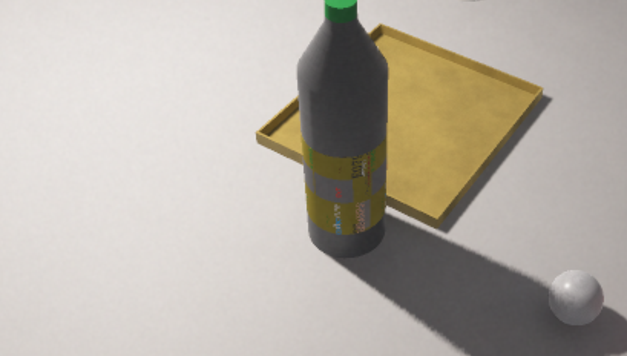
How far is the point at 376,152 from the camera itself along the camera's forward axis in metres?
0.866

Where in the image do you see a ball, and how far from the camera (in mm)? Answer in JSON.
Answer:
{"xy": [575, 298], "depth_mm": 845}

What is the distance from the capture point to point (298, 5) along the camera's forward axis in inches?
51.63

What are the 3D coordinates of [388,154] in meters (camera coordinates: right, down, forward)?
(0.093, -0.029, 1.071)

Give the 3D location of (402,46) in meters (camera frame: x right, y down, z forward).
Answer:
(0.127, -0.188, 1.225)

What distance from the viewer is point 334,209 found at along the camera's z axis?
908mm

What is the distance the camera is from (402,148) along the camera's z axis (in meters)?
1.078

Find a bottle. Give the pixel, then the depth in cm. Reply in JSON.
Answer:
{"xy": [344, 132], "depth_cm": 82.9}

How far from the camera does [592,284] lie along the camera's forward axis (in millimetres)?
851

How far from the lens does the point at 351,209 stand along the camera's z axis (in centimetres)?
90.7

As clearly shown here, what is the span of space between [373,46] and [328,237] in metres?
0.236

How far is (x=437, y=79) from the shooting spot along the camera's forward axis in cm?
117.1

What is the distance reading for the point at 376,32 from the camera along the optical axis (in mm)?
1238
